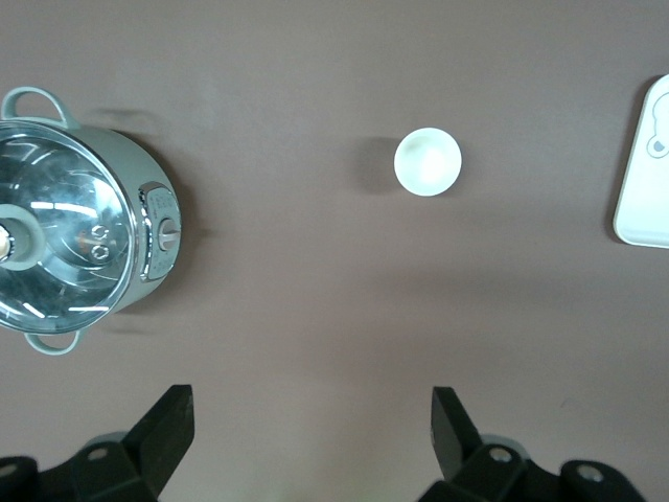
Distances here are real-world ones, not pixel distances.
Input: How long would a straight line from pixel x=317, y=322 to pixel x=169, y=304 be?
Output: around 22.3 cm
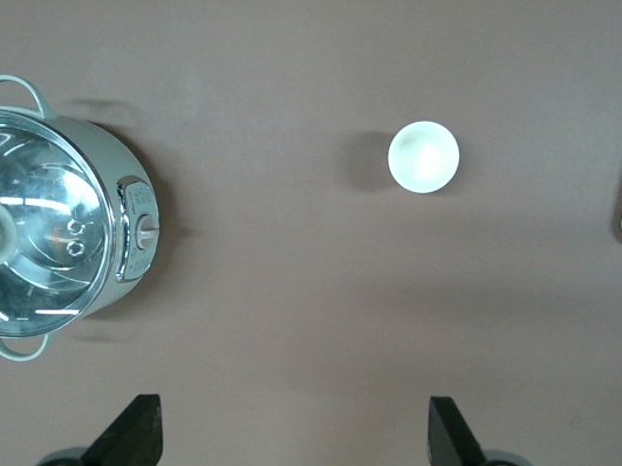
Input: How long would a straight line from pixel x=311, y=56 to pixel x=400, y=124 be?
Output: around 13.9 cm
